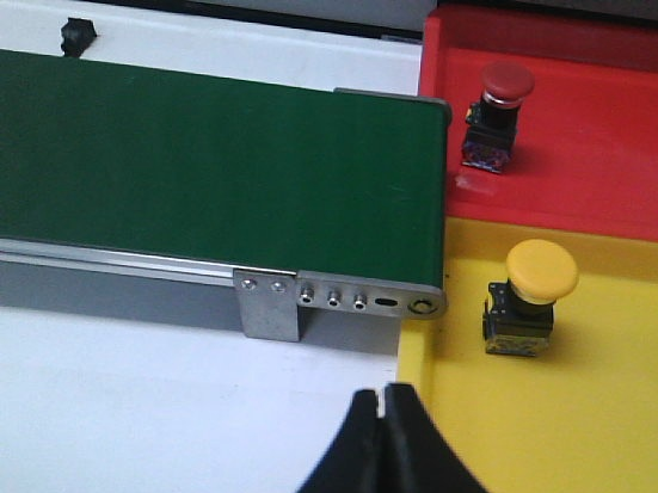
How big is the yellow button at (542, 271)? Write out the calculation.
Physical span ~ 3.7 cm
Endpoints: (527, 240), (556, 299)
Span in pixels = sqrt((556 - 527)**2 + (299 - 240)**2) = 66 px
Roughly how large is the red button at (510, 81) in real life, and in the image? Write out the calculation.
Physical span ~ 3.5 cm
Endpoints: (483, 81), (534, 81)
Span in pixels = 534 - 483 = 51 px
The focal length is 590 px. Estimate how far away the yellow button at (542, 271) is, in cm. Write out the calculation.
Distance from the camera = focal length * physical span / span in pixels = 590 * 3.7 / 66 = 33.1 cm
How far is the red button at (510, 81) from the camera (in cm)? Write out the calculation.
Distance from the camera = focal length * physical span / span in pixels = 590 * 3.5 / 51 = 40.5 cm
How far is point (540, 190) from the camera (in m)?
0.449
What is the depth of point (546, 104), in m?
0.511
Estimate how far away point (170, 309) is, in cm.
36.7
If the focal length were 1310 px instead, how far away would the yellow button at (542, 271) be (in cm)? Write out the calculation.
Distance from the camera = focal length * physical span / span in pixels = 1310 * 3.7 / 66 = 73.4 cm
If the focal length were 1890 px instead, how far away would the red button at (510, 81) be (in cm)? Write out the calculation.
Distance from the camera = focal length * physical span / span in pixels = 1890 * 3.5 / 51 = 129.7 cm
